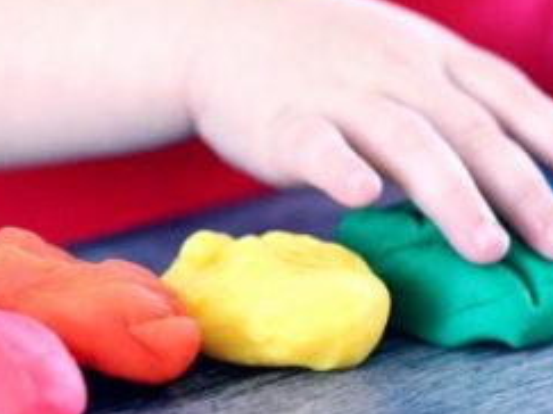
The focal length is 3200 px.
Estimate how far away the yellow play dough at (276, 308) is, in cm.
69.0
